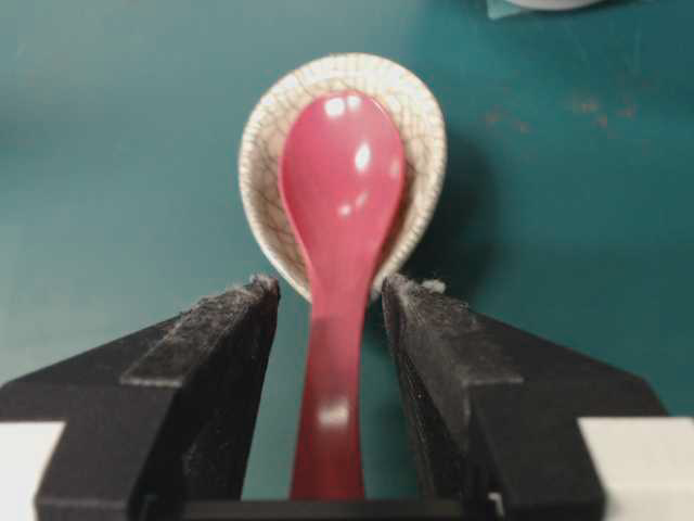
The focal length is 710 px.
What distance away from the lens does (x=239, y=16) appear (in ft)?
0.94

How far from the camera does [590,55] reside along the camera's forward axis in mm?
247

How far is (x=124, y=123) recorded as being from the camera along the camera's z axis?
0.27m

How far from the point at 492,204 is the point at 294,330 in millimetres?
74

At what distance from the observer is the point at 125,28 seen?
0.29 meters

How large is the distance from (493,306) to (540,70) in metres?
0.09

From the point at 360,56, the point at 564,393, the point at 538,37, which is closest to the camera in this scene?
the point at 564,393

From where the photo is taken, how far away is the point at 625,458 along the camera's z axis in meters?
0.07

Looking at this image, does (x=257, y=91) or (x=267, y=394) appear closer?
(x=267, y=394)

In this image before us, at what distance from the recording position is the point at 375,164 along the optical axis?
8.13 inches

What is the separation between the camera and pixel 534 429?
0.08 meters

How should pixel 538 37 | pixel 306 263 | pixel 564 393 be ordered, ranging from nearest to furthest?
pixel 564 393, pixel 306 263, pixel 538 37

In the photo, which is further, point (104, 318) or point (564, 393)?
point (104, 318)

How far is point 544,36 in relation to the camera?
0.834ft

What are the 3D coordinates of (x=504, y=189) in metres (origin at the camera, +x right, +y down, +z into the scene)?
(0.052, -0.026, 0.226)

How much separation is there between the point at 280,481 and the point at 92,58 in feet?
0.63

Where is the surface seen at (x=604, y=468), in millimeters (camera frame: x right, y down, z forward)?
(28, 21, 74)

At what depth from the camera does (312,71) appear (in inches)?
8.78

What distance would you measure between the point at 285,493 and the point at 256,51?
0.17 meters

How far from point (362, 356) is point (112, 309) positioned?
0.08 m

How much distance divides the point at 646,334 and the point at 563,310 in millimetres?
23

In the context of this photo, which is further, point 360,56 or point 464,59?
point 464,59

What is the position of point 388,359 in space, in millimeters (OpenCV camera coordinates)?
(13, 26, 205)
